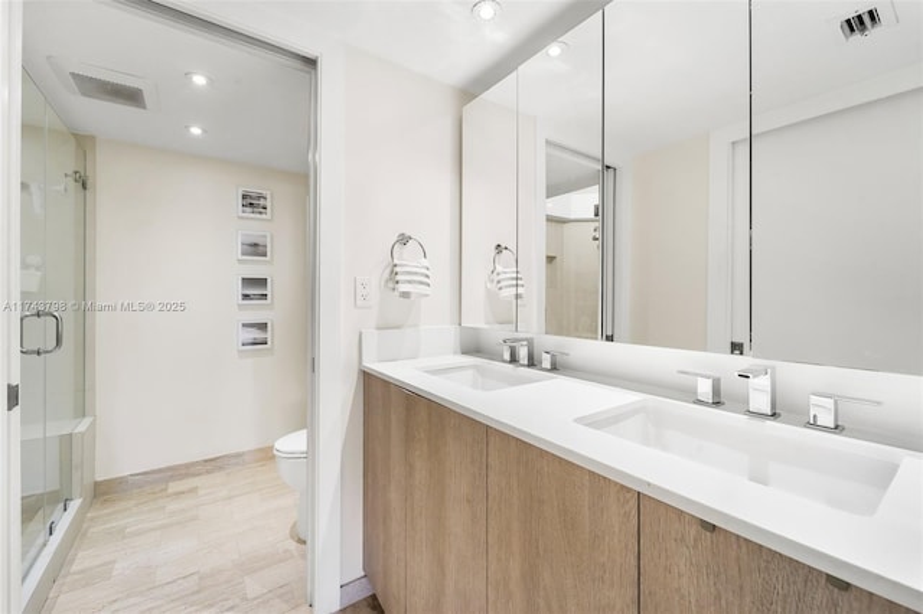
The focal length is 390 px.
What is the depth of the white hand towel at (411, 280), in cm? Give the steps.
Edges: (390, 277), (431, 277)
Real size ≈ 17.3 cm
Apparent size = 431 - 390 = 41 px
Depth = focal length × real size / apparent size = 390 × 17.3 / 41 = 164.6 cm
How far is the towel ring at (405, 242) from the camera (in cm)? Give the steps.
Edges: (390, 253), (427, 253)
Real size ≈ 16.3 cm
Apparent size = 427 - 390 = 37 px
Depth = focal length × real size / apparent size = 390 × 16.3 / 37 = 171.8 cm
